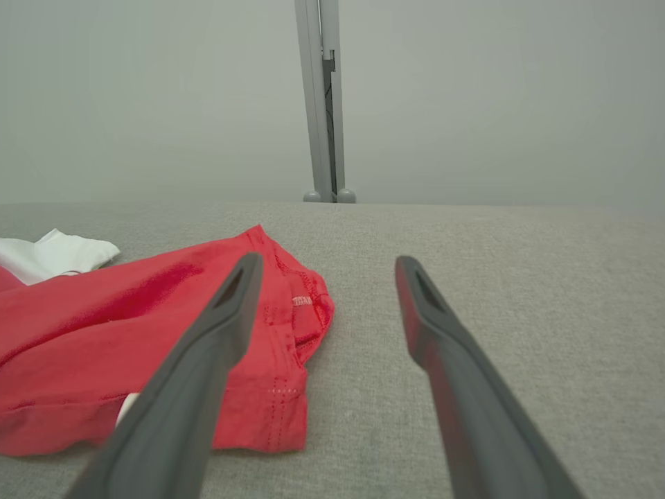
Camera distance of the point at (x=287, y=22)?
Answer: 53.5 centimeters.
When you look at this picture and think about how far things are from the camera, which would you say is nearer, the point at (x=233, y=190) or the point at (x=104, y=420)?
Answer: The point at (x=104, y=420).
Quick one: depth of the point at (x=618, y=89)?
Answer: 50.2 centimeters.
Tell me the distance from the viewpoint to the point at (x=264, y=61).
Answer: 57.2 centimeters.
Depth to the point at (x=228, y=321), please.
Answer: 7.9 centimeters.
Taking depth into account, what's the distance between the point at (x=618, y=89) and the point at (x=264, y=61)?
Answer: 57.1 centimeters.
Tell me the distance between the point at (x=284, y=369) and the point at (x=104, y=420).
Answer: 8.4 centimeters.
